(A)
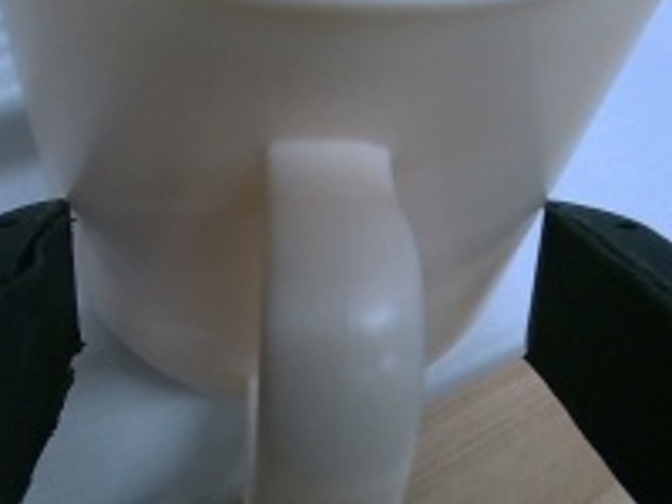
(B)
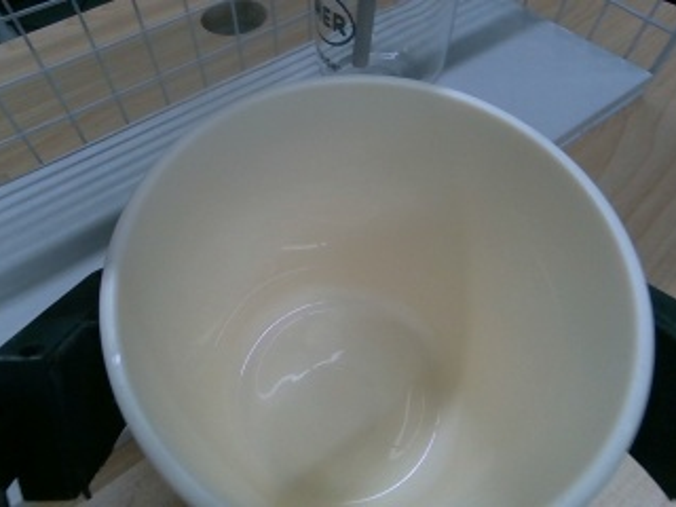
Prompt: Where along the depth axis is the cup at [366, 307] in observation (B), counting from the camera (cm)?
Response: Around 13.8 cm

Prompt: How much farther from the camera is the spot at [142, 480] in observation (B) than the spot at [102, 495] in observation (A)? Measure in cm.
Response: 4.7 cm

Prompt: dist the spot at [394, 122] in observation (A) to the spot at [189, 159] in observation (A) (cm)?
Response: Around 2.0 cm

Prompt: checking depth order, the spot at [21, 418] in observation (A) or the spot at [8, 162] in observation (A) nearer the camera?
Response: The spot at [21, 418] in observation (A)

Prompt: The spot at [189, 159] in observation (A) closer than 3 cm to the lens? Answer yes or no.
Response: No

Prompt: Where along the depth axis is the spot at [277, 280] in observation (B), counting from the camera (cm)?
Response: Around 12.6 cm

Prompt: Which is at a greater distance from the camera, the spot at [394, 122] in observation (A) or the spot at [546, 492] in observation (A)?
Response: The spot at [546, 492] in observation (A)

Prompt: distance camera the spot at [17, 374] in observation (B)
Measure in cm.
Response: Around 5.9 cm

